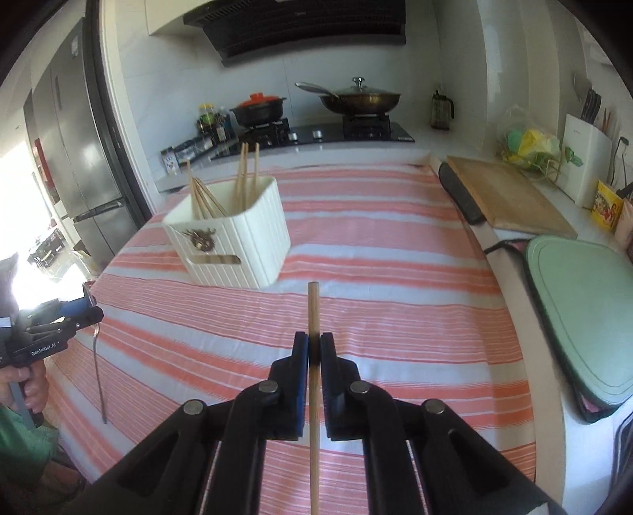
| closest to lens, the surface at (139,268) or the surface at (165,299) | The surface at (165,299). |
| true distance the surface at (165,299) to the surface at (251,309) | 17.3 cm. |
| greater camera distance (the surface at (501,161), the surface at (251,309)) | The surface at (501,161). |
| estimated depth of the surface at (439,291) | 29.6 cm. |
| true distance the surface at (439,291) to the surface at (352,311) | 12.4 cm. |
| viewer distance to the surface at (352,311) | 29.8 cm. |
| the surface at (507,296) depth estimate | 24.4 cm. |
